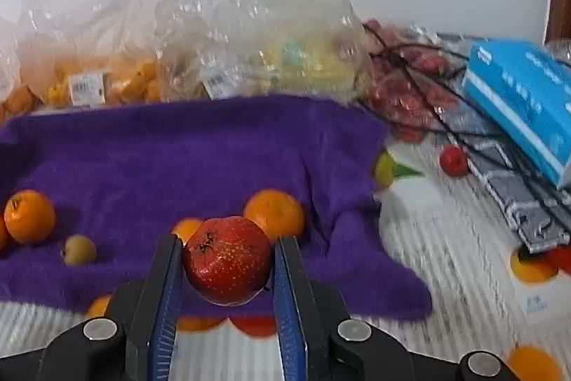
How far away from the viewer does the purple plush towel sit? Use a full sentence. The z-distance from the camera to the purple plush towel is 390 millimeters.
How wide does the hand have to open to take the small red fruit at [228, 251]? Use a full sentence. To grasp the small red fruit at [228, 251], the gripper must open about 23 millimeters.
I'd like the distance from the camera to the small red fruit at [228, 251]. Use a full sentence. The distance between the lens and the small red fruit at [228, 251] is 107 millimeters.
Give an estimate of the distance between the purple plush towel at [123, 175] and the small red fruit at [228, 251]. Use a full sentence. The Euclidean distance from the purple plush towel at [123, 175] to the small red fruit at [228, 251] measures 299 millimeters.
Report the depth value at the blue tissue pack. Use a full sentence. The range from the camera to the blue tissue pack is 268 millimeters.
